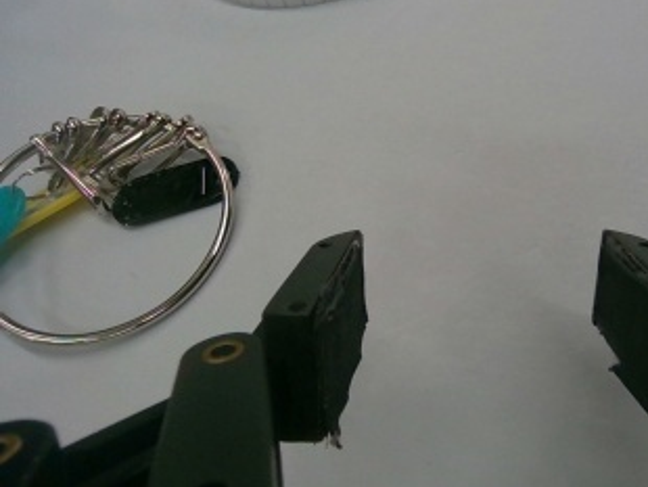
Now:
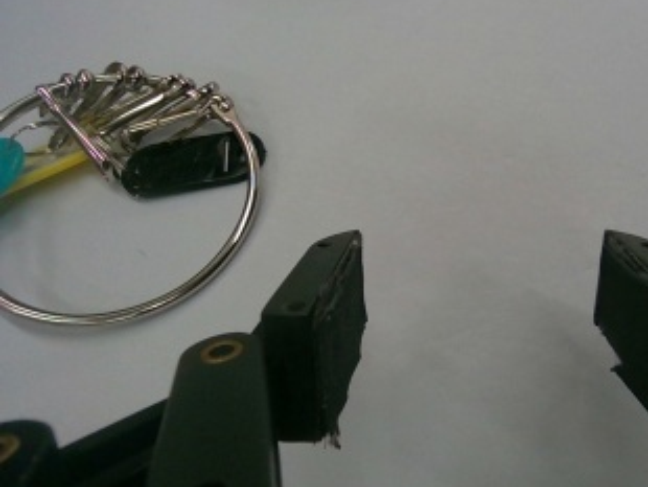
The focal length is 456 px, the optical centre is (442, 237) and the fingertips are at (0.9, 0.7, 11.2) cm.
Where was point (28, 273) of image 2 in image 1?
[36, 303]
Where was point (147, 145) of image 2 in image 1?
[133, 178]
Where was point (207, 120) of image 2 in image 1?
[185, 149]
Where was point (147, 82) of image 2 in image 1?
[128, 122]
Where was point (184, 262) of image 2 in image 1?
[170, 278]
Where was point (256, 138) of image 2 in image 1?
[229, 162]
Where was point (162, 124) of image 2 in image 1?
[144, 158]
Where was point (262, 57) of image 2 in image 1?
[232, 87]
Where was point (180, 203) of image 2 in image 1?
[165, 227]
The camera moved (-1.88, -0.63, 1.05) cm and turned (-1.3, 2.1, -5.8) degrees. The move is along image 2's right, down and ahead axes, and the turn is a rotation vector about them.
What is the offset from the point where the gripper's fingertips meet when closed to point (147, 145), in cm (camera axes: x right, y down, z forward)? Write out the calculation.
In image 1: (133, 178)
Lens distortion: small
Without the rotation = (133, 178) rotated by (1.3, -2.1, 5.8) degrees = (115, 133)
Disparity in x = 115 - 147 = -32 px
Pixels from centre = 115 - 442 = -327 px
Depth = (focal length × move right - pixels from centre × move ahead) / disparity = (456 × (-1.88) - (-327) × 1.05) / (-32) = (-857.28 - (-343.35)) / (-32) = -513.93 / (-32) = 16.1 cm
Right of the camera = (x - centre x) × depth / focal length = (147 - 442) × 16.1 / 456 = -10.4 cm
Down from the camera = (y - centre y) × depth / focal length = (145 - 237) × 16.1 / 456 = -3.2 cm
Offset = (right, down, depth) - fingertips = (-10.4, -3.2, 16.1) - (0.9, 0.7, 11.2) = (-11.3, -3.9, 4.9) cm
Would closing now pinch that exact spot? no
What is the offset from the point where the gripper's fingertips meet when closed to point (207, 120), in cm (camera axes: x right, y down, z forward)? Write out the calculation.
In image 1: (185, 149)
Lens distortion: small
Without the rotation = (185, 149) rotated by (1.3, -2.1, 5.8) degrees = (172, 109)
Disparity in x = 172 - 207 = -35 px
Pixels from centre = 172 - 442 = -270 px
Depth = (focal length × move right - pixels from centre × move ahead) / disparity = (456 × (-1.88) - (-270) × 1.05) / (-35) = (-857.28 - (-283.5)) / (-35) = -573.78 / (-35) = 16.4 cm
Right of the camera = (x - centre x) × depth / focal length = (207 - 442) × 16.4 / 456 = -8.5 cm
Down from the camera = (y - centre y) × depth / focal length = (120 - 237) × 16.4 / 456 = -4.2 cm
Offset = (right, down, depth) - fingertips = (-8.5, -4.2, 16.4) - (0.9, 0.7, 11.2) = (-9.4, -4.9, 5.2) cm
Would closing now pinch that exact spot? no
